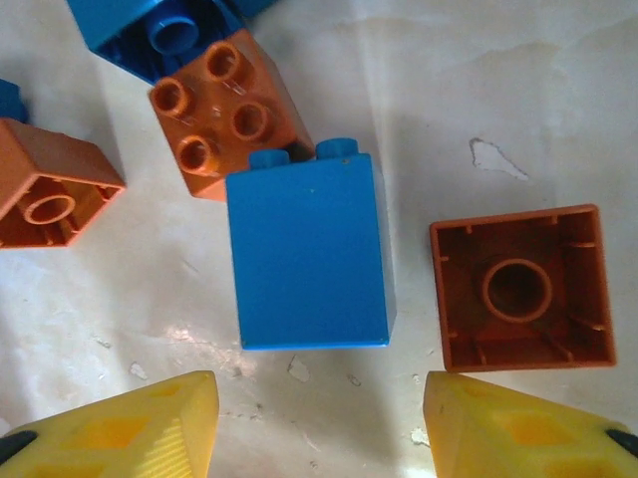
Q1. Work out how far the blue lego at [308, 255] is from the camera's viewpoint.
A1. ~3.2 in

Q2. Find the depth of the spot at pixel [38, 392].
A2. ~5.4 in

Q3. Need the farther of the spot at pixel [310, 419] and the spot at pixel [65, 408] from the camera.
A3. the spot at pixel [65, 408]

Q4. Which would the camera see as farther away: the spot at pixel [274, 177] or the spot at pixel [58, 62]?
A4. the spot at pixel [58, 62]

